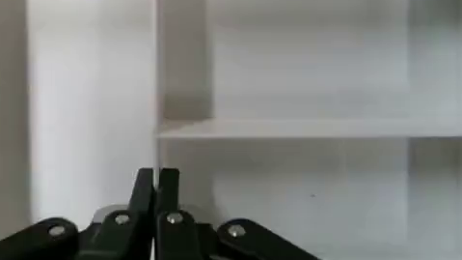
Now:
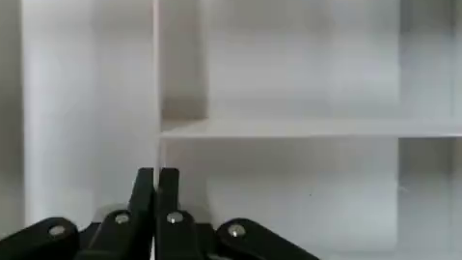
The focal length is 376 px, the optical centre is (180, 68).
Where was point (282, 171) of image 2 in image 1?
[390, 164]
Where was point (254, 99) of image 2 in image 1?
[363, 93]
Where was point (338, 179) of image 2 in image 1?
[450, 173]
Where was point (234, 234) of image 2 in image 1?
on the gripper
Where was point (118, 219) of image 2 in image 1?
on the gripper
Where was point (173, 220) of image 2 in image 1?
on the gripper
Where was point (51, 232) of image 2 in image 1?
on the gripper
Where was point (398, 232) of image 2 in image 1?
out of view
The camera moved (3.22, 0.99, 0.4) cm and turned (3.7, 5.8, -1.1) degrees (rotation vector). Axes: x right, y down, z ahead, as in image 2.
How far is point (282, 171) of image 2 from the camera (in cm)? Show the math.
Same point in image 1: (390, 164)
Lens distortion: small
Without the rotation = (390, 164) rotated by (-3.7, -5.8, 1.1) degrees = (344, 188)
Shift in x = 344 − 282 = 62 px
Pixels from centre = 344 − 180 = 164 px
Depth = (focal length × move right − pixels from centre × move ahead) / shift = (376 × 3.22 − 164 × 0.4) / 62 = (1210.72 − 65.6) / 62 = 1145.12 / 62 = 18.5 cm
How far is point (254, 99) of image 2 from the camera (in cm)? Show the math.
Same point in image 1: (363, 93)
Lens distortion: small
Without the rotation = (363, 93) rotated by (-3.7, -5.8, 1.1) degrees = (318, 119)
Shift in x = 318 − 254 = 64 px
Pixels from centre = 318 − 180 = 138 px
Depth = (focal length × move right − pixels from centre × move ahead) / shift = (376 × 3.22 − 138 × 0.4) / 64 = (1210.72 − 55.2) / 64 = 1155.52 / 64 = 18.1 cm
